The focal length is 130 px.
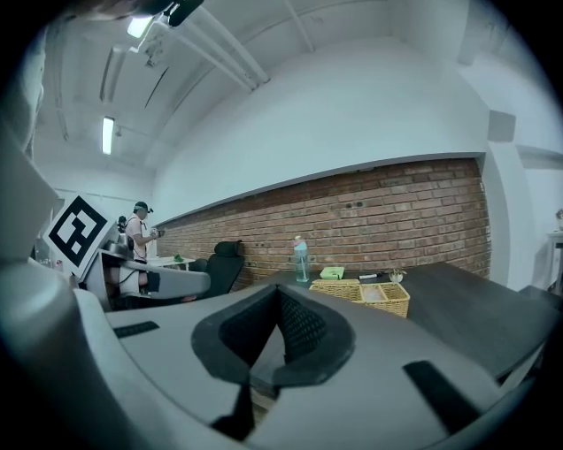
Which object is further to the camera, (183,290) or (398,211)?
(398,211)

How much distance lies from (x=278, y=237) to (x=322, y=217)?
0.393m

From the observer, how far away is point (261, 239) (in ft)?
3.867

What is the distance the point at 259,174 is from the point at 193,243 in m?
1.524

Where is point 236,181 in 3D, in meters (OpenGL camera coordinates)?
(-0.415, 0.401, -1.165)

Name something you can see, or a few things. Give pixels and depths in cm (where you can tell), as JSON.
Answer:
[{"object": "box", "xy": [360, 294], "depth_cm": 33.9}, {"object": "person", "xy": [140, 233]}]

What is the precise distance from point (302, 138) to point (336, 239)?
775 mm

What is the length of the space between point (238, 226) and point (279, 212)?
48.8 cm

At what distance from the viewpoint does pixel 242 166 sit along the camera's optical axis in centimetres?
114.2

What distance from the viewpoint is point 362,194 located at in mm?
805

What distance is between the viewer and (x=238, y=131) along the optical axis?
1202 mm

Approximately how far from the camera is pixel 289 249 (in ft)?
3.442

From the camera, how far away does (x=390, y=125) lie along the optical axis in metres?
0.584

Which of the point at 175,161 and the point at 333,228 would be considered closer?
the point at 333,228

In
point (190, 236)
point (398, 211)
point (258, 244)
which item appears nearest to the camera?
point (398, 211)

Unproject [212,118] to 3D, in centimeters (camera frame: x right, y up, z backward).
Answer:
(-104.1, 160.0, -152.5)

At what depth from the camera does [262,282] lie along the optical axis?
0.794 meters

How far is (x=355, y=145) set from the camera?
0.704 metres
